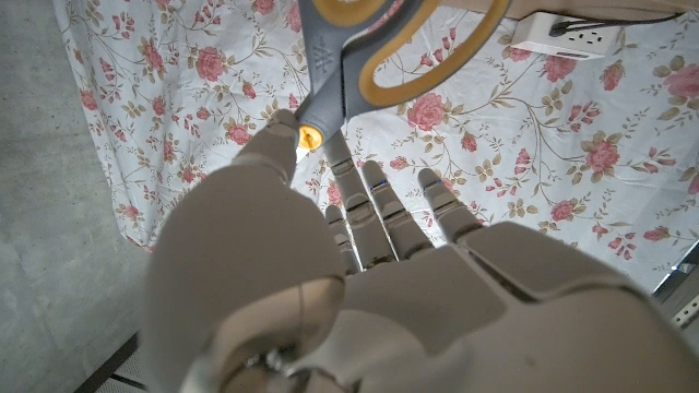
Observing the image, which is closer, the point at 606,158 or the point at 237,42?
the point at 606,158

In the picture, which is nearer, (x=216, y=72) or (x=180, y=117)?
(x=216, y=72)

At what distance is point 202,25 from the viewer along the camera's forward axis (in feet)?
2.09

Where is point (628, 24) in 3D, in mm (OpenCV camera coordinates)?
(456, -263, 390)

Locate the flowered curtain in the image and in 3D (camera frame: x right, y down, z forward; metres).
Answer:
[164, 98], at (-0.549, -0.293, 0.742)

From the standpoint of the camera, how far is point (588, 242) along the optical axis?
0.59m

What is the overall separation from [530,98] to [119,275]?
174.2cm

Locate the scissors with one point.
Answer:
(366, 60)

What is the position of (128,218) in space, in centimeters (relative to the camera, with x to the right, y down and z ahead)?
(-87.3, 5.9, 98.2)

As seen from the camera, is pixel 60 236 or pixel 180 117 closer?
pixel 180 117

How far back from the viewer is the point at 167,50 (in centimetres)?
68.2

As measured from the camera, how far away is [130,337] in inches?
53.18

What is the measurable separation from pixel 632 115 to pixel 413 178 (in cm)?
44.1

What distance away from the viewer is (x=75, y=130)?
896 mm

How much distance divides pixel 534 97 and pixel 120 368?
1.95 m

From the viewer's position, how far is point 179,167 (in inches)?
31.67

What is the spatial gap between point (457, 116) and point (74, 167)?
1.33 meters

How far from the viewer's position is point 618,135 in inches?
20.13

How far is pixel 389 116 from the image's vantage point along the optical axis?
610mm
